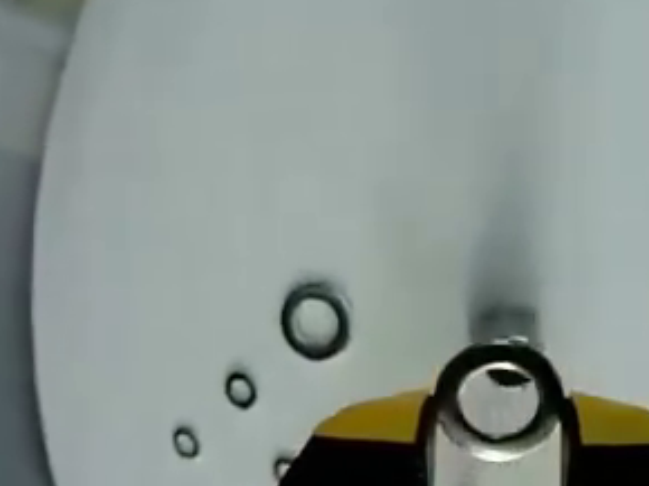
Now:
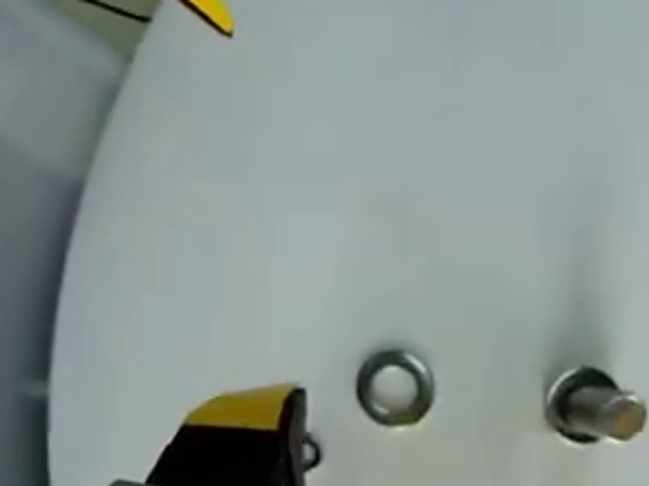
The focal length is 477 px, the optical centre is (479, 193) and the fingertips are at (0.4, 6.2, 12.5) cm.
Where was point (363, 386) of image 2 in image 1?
[287, 320]
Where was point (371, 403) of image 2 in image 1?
[295, 336]
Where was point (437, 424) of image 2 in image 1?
[359, 355]
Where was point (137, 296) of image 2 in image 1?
[94, 260]
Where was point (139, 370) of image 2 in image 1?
[103, 331]
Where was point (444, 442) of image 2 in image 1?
[367, 373]
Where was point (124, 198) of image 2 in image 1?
[75, 165]
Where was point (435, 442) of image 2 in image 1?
[358, 373]
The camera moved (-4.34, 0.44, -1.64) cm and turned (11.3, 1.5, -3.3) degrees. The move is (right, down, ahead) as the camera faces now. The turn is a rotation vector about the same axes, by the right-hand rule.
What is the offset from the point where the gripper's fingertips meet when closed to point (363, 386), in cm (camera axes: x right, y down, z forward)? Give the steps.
Same point in image 1: (287, 320)
Lens distortion: too large to triangulate
Depth ≈ 20.1 cm
Right of the camera ≈ -5.3 cm
Down from the camera ≈ 8.8 cm
Offset = (right, down, depth) - fingertips = (-5.3, 8.8, 20.1) - (0.4, 6.2, 12.5) = (-5.7, 2.6, 7.6) cm
Would the fingertips close on that exact spot? no
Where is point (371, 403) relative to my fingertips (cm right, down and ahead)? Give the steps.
Same point in image 1: (295, 336)
Lens distortion: significant, but it mostly cancels in the depth
Corrected for the turn = (295, 336) rotated by (-11.3, -1.5, 3.3) degrees = (253, 436)
Shift in x = 253 - 371 = -118 px
Pixels from centre = 253 - 479 = -226 px
Depth = (focal length * move right - pixels from centre * move ahead) / shift = (477 * (-4.34) - (-226) * (-1.64)) / (-118) = (-2070.18 - 370.64) / (-118) = -2440.82 / (-118) = 20.7 cm
Right of the camera ≈ -5.1 cm
Down from the camera ≈ 10.0 cm
Offset = (right, down, depth) - fingertips = (-5.1, 10.0, 20.7) - (0.4, 6.2, 12.5) = (-5.5, 3.8, 8.2) cm
Would the fingertips close on that exact spot? no
